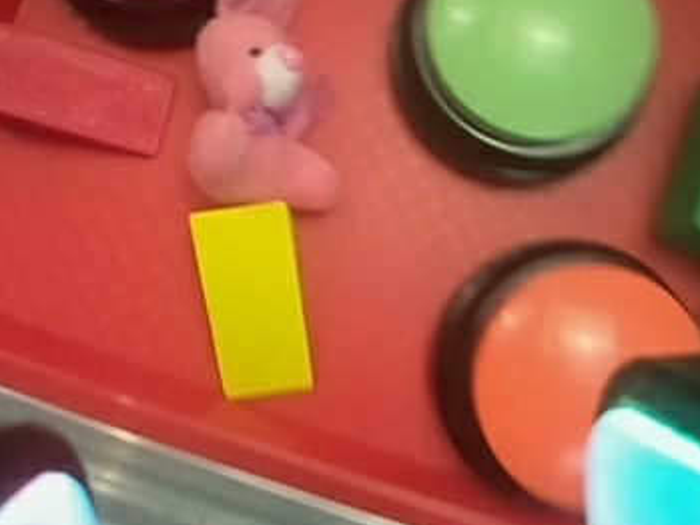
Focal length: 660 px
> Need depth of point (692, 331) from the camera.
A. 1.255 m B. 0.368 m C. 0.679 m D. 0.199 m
D
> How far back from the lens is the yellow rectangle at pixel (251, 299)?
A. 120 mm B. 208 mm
B
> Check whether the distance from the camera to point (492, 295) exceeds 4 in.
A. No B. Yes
B
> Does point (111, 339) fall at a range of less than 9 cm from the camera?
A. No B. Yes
A
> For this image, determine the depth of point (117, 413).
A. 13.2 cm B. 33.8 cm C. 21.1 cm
C
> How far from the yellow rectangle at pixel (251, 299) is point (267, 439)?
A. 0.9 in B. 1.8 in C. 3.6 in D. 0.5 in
B
